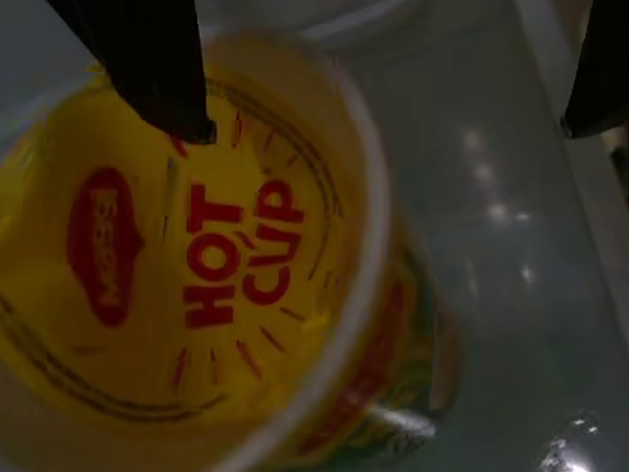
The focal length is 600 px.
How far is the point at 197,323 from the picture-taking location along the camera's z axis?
124mm

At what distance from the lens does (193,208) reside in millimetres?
125

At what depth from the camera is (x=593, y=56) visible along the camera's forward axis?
0.097 metres

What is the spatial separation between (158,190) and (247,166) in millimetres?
19

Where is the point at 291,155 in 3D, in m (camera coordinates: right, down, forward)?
(-0.005, -0.016, 0.119)

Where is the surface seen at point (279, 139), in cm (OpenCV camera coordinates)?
(-0.7, -1.9, 11.9)

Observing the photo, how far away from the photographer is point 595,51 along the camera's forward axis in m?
0.096

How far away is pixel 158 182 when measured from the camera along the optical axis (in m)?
0.122

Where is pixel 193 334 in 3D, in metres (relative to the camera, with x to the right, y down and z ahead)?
(-0.024, 0.020, 0.123)

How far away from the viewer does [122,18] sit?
0.246 ft

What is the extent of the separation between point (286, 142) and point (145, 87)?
1.50 inches

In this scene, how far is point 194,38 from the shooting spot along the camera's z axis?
3.77 inches

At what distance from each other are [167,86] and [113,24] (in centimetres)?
1.4

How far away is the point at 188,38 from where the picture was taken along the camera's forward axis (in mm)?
93

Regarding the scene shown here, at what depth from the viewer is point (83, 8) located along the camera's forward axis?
73 millimetres
